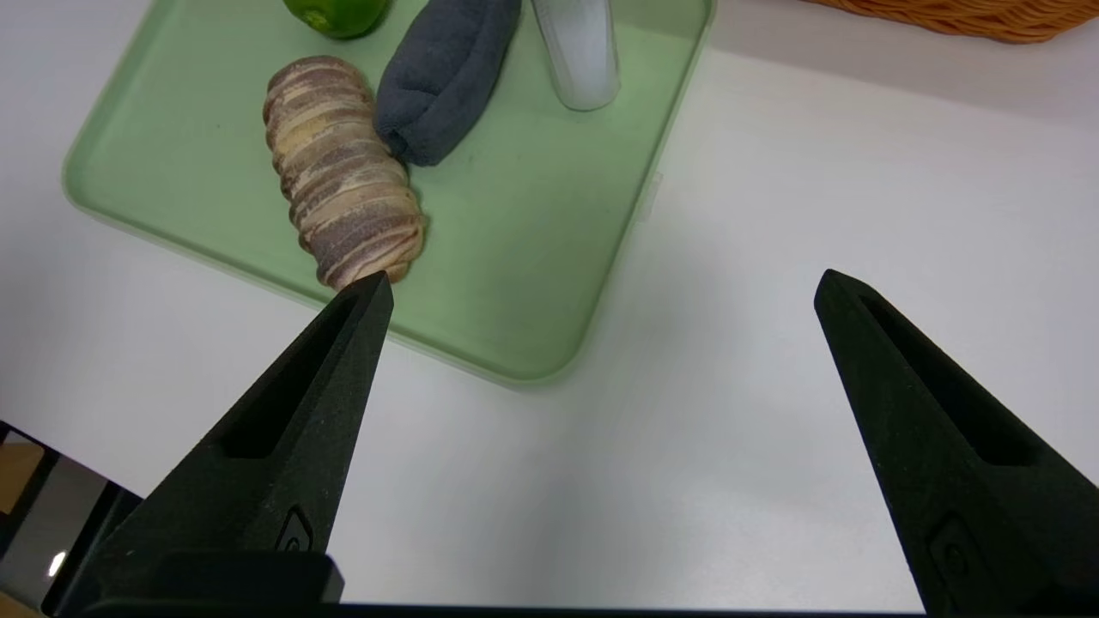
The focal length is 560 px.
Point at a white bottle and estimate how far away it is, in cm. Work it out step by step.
Pixel: (581, 39)
Edge pixels: (550, 56), (615, 46)
Apparent size = sqrt((615 - 550)**2 + (56 - 46)**2) = 66 px
Actual size ~ 3.4 cm
Depth = focal length * actual size / apparent size = 560 * 3.4 / 66 = 28.8 cm
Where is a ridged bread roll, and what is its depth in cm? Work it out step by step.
Pixel: (356, 217)
Edge pixels: (283, 194), (389, 154)
Apparent size = sqrt((389 - 283)**2 + (194 - 154)**2) = 113 px
Actual size ~ 6.5 cm
Depth = focal length * actual size / apparent size = 560 * 6.5 / 113 = 32.2 cm
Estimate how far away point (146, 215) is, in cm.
36.7
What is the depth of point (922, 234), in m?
0.285
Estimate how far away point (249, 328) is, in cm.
33.7
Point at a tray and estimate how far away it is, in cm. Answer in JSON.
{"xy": [532, 194], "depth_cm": 32.4}
